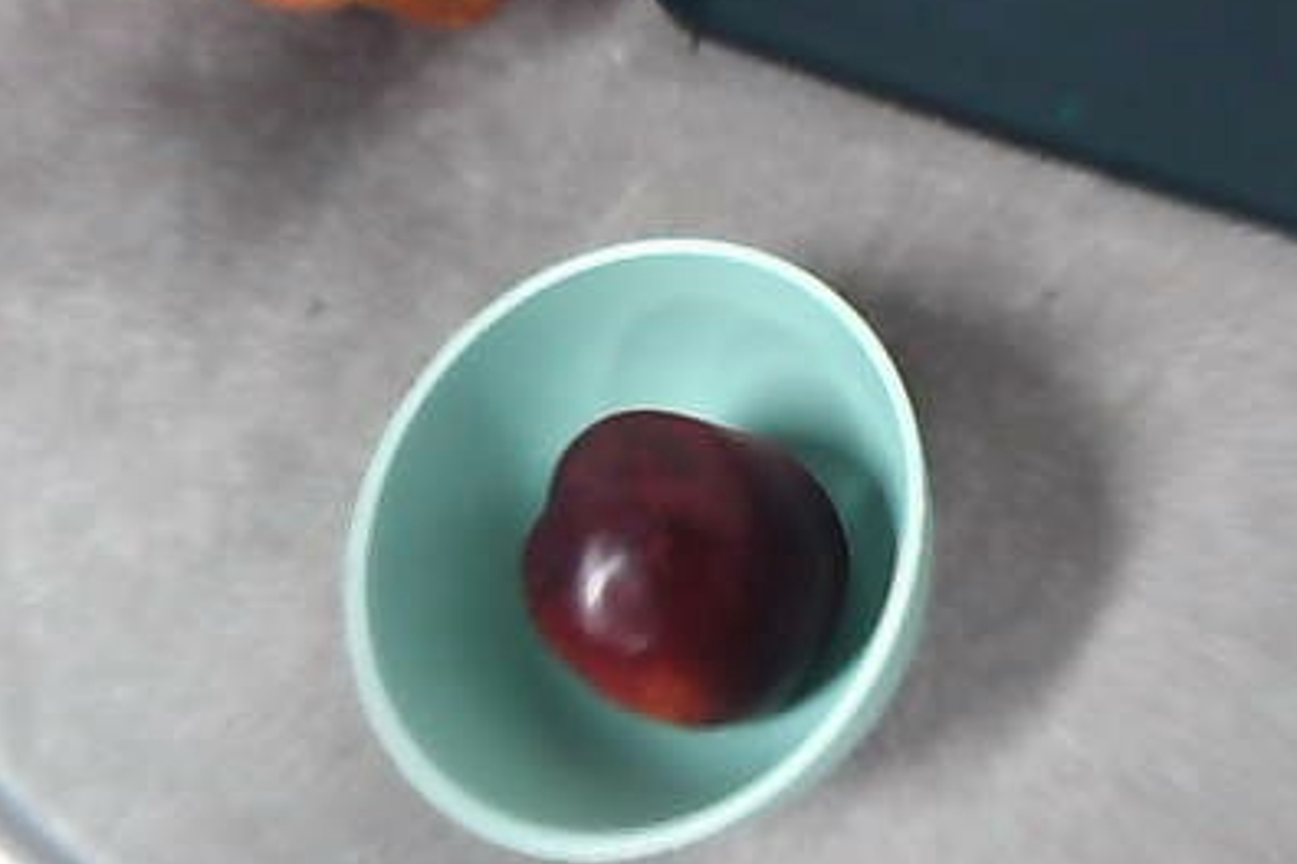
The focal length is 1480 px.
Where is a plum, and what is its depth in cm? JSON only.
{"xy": [681, 560], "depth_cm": 26.3}
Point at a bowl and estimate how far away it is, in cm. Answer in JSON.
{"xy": [428, 609], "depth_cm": 31.6}
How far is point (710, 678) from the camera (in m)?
0.272
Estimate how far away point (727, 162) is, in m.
0.355
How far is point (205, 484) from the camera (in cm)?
39.9
